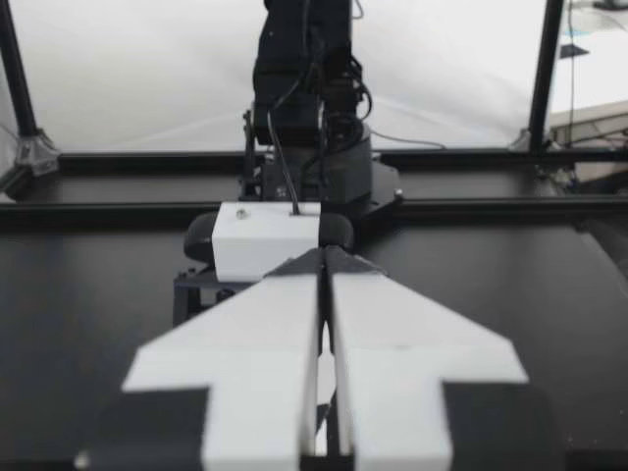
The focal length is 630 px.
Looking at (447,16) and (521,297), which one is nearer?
(521,297)

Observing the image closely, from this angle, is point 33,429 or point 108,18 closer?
point 33,429

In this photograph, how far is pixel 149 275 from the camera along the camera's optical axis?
66.7 cm

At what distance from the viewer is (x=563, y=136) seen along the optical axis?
943 mm

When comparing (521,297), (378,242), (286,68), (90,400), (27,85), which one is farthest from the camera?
(27,85)

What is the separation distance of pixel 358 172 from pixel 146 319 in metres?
0.300

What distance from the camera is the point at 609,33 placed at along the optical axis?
4.905ft

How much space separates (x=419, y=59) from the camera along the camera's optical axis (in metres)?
0.938

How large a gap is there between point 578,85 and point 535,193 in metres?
0.453

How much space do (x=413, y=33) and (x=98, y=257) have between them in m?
0.544

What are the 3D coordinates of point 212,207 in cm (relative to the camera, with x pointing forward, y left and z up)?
(77.3, 14.9, 3.1)

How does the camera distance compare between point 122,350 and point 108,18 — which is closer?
point 122,350

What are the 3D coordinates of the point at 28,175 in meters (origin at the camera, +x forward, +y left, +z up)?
(0.892, 0.434, 0.082)

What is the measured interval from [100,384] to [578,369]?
0.404 meters

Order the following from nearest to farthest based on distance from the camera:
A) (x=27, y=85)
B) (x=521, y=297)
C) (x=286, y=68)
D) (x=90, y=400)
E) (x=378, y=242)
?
(x=286, y=68), (x=90, y=400), (x=521, y=297), (x=378, y=242), (x=27, y=85)

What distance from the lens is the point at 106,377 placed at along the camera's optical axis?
532 millimetres

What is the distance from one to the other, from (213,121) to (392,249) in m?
0.442

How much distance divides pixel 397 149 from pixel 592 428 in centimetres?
52.9

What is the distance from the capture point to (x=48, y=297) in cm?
63.3

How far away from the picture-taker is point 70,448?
46.5cm

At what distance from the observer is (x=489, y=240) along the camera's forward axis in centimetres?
71.6

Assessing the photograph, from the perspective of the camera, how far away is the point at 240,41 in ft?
3.114

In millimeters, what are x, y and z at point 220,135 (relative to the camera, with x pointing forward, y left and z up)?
(1013, 183, 156)
